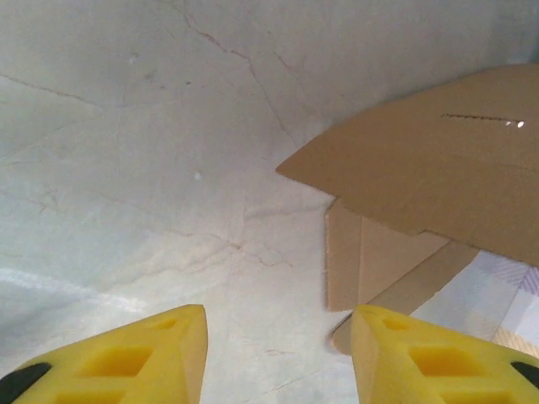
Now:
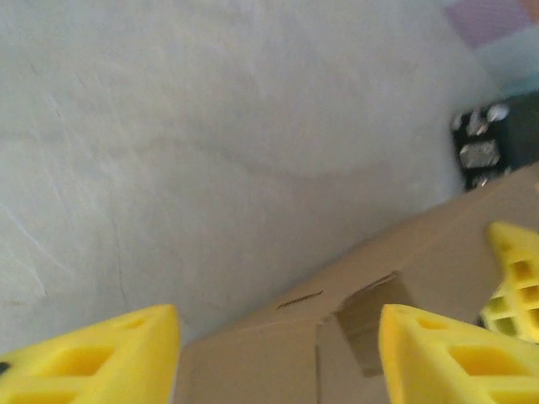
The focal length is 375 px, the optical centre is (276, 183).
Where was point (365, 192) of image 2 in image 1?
[469, 3]
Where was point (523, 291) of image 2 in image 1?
out of view
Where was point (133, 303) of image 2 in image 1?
[194, 10]
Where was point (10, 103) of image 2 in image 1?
out of view
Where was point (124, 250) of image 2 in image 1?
out of view
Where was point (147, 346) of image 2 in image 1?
on the gripper
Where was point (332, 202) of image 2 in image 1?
out of view
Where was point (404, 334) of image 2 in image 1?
on the gripper
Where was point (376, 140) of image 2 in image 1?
out of view
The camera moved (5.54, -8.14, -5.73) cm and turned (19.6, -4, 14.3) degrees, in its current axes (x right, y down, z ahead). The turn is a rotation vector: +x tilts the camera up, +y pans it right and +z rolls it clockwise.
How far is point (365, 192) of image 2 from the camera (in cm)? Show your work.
Match in image 1: (469, 3)
Lens distortion: small
With the camera's turn undone = (469, 3) rotated by (-19.6, 4, -14.3) degrees = (447, 99)
Parallax in y = 99 - 192 = -93 px
Pixels from centre = 99 - 183 = -84 px
Depth = (focal length × move down - pixels from centre × move ahead) / parallax = (375 × (-8.14) - (-84) × (-5.73)) / (-93) = (-3052.5 - 481.32) / (-93) = -3533.82 / (-93) = 38.0 cm
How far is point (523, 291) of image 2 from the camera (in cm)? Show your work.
Match in image 1: out of view, so can't triangulate
Depth ≈ 19.3 cm
